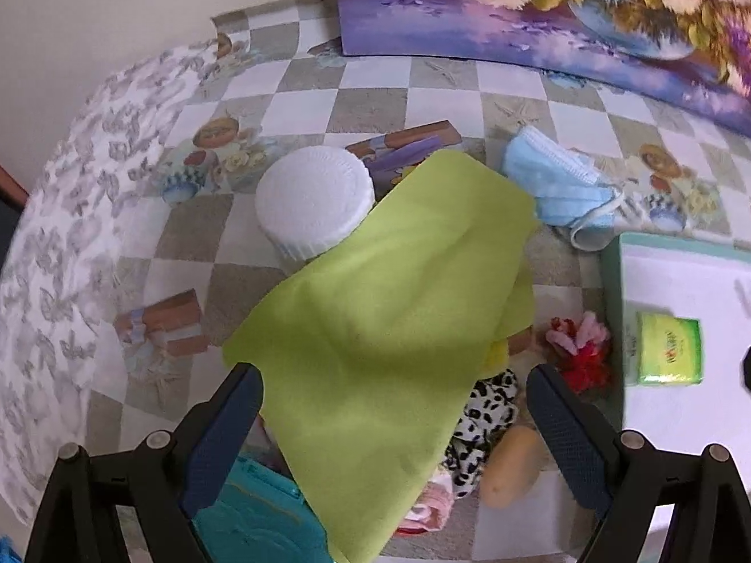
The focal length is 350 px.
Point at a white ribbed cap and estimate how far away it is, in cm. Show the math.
Position in the image: (313, 198)
Edges: (267, 235), (359, 159)
Span in the image = sqrt((359 - 267)**2 + (235 - 159)**2) = 119 px
Actual span ~ 4.8 cm
Distance = focal length * actual span / span in the image = 350 * 4.8 / 119 = 14.1 cm
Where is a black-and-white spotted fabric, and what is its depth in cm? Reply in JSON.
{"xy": [478, 426], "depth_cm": 14.8}
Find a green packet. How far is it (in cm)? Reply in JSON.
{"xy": [667, 346], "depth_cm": 16.9}
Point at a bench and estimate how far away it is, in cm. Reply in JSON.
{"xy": [553, 89], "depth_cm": 28.6}
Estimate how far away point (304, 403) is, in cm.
13.1
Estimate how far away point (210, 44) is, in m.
0.366
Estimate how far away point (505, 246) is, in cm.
14.7
